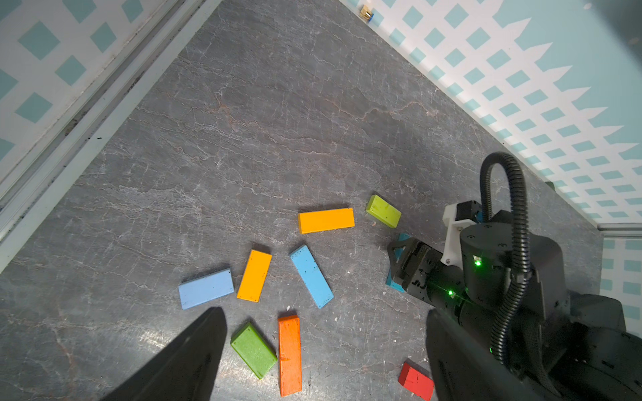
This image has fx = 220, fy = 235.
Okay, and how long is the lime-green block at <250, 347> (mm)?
63
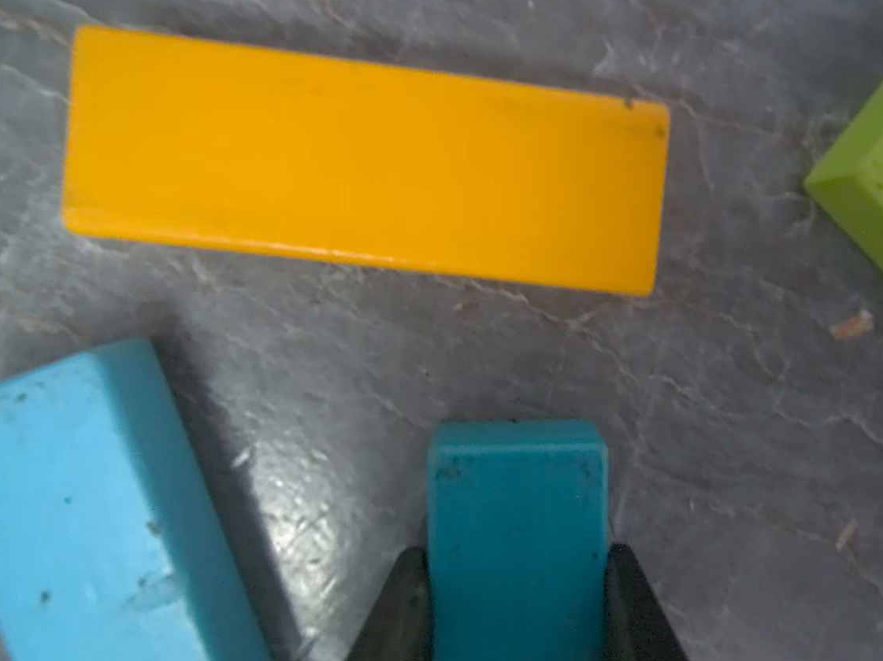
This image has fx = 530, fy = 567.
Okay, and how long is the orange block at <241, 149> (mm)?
89
